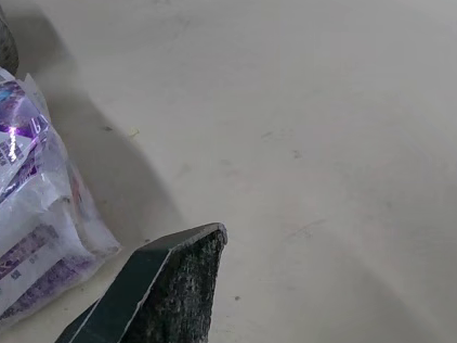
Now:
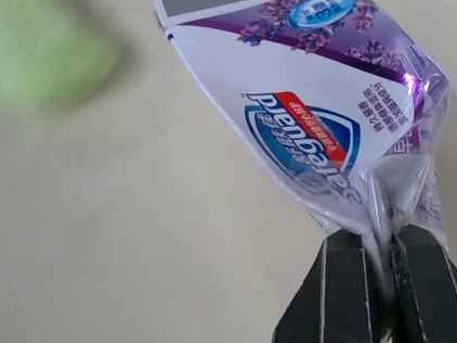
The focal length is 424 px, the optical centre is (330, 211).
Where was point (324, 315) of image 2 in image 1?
on the gripper
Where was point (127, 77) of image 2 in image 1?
hidden
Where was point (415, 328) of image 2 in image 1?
on the gripper
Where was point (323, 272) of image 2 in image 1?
on the gripper
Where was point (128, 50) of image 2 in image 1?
hidden
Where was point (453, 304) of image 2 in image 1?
on the gripper
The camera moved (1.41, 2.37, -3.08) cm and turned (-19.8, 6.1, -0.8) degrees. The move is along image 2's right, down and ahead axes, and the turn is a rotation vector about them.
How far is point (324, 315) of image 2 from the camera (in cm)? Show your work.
Same point in image 1: it moves with the camera, so can't triangulate
Estimated depth ≈ 6.4 cm
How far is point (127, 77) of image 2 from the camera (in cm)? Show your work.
Same point in image 1: hidden, so can't triangulate
Estimated depth ≈ 19.1 cm
